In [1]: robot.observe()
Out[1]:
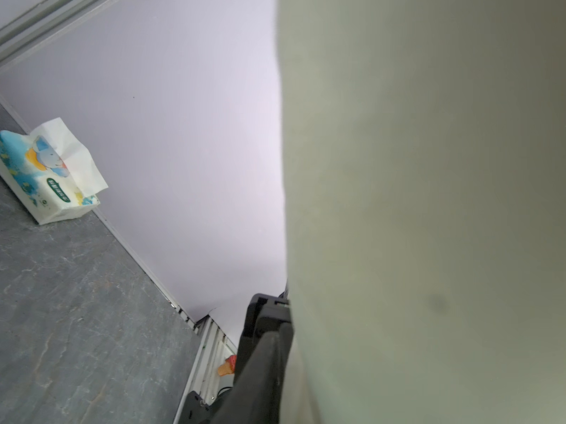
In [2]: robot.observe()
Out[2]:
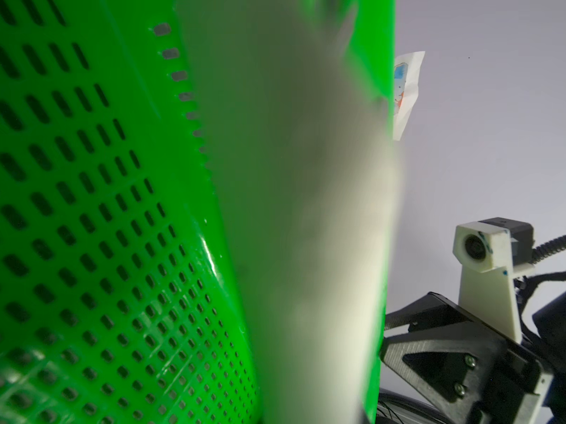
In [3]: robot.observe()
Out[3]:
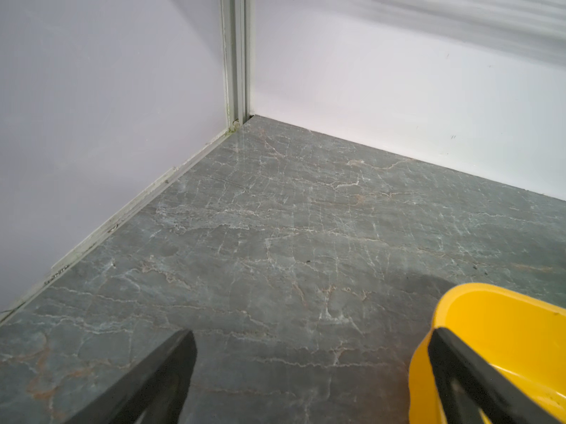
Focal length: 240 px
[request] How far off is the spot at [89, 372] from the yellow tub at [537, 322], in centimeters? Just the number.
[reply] 28.9
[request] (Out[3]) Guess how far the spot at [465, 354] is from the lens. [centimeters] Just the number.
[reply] 7.2
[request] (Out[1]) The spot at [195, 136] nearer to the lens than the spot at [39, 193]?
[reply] No
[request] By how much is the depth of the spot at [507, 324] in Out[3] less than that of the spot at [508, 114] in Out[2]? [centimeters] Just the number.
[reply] 26.2
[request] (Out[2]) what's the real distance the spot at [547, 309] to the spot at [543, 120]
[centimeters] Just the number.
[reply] 40.3
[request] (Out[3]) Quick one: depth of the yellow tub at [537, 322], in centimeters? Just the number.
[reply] 14.2
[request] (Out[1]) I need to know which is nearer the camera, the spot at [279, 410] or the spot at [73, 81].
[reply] spot at [279, 410]
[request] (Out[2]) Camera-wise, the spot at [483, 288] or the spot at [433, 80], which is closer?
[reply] spot at [483, 288]
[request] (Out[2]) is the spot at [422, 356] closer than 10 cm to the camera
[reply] No
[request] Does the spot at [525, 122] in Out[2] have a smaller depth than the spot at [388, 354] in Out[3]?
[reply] No
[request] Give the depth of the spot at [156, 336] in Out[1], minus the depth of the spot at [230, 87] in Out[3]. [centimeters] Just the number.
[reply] 9.5
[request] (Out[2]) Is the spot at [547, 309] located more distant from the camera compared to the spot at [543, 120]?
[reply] No
